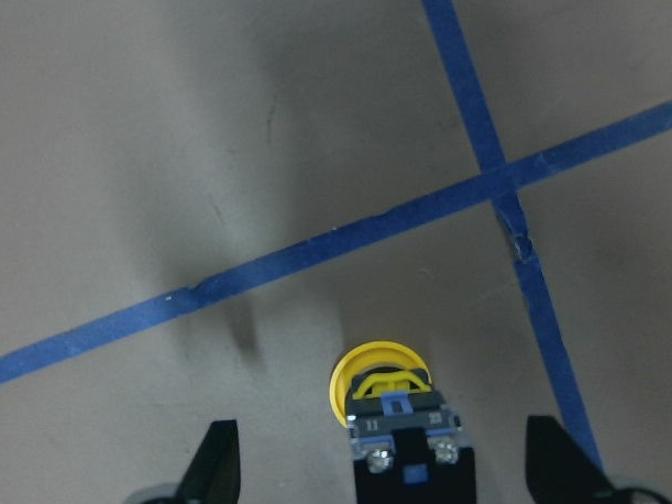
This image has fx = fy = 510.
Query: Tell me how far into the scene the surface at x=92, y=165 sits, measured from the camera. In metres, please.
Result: ~0.182 m
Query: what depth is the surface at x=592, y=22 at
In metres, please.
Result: ~0.182 m
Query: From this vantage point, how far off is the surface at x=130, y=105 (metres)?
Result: ~0.180 m
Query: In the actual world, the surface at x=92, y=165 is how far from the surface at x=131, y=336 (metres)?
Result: ~0.064 m
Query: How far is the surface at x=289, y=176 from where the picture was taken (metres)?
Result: ~0.186 m
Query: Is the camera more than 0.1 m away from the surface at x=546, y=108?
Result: yes
